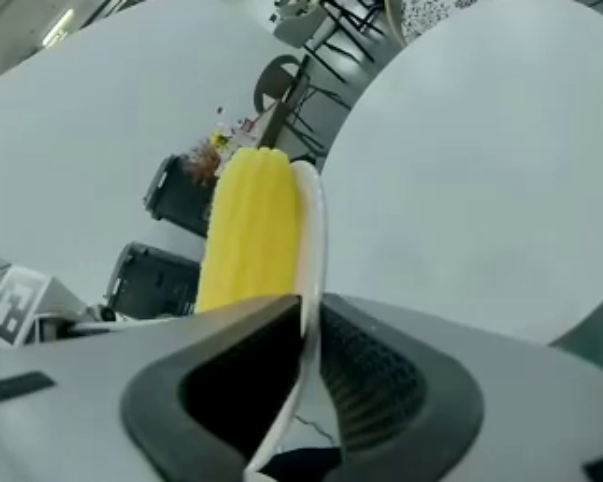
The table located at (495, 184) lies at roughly 0.8ft from the camera.
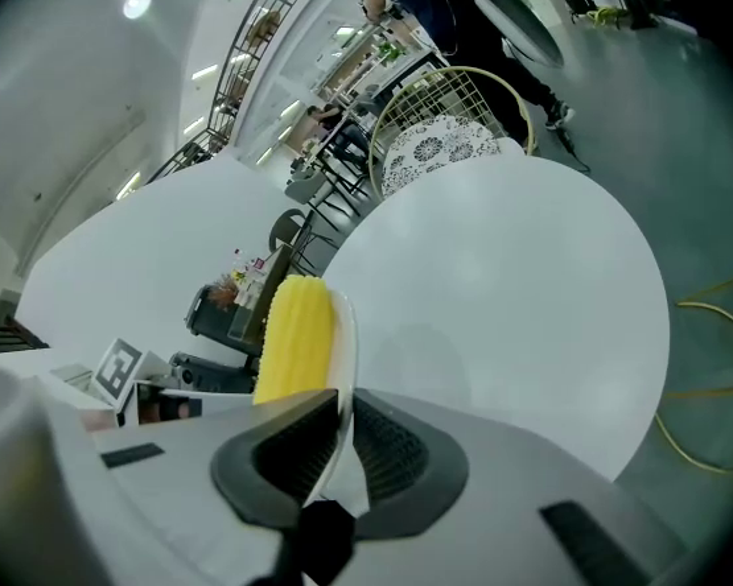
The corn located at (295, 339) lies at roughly 0.4ft from the camera.
